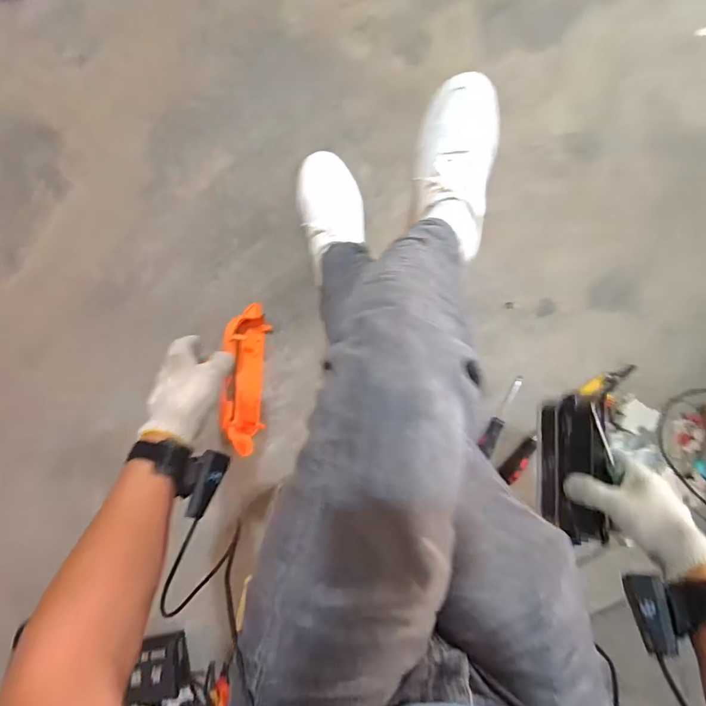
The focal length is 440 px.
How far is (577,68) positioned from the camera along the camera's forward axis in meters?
0.807

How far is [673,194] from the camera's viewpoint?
855 mm

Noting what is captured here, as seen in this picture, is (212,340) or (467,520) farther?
(212,340)

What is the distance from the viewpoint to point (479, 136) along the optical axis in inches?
23.19

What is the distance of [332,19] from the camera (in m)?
0.755

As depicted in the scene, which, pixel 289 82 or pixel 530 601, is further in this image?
pixel 289 82

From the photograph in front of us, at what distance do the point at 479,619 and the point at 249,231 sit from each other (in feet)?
2.211

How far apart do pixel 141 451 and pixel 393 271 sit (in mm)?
302

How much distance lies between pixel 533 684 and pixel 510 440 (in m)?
0.559

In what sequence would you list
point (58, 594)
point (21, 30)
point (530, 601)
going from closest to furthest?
point (58, 594) < point (530, 601) < point (21, 30)

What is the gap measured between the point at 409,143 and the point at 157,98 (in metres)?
0.443

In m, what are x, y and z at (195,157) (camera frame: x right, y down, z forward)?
(-0.275, -0.343, 0.768)

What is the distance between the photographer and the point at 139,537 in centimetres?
38.0

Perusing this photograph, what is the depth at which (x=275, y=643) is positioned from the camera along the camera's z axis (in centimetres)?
31.4

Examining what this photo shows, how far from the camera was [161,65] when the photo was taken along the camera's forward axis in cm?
75.4

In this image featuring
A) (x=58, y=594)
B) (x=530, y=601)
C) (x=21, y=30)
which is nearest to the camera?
(x=58, y=594)

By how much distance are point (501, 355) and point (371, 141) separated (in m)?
0.474

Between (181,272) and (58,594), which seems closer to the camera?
(58,594)

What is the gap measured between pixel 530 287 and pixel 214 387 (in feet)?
2.110

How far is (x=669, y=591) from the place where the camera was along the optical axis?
16.75 inches

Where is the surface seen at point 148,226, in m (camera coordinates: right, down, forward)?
(-0.368, -0.228, 0.788)

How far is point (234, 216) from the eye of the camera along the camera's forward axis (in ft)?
2.557

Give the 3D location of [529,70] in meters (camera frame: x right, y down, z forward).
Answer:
(0.329, -0.527, 0.819)
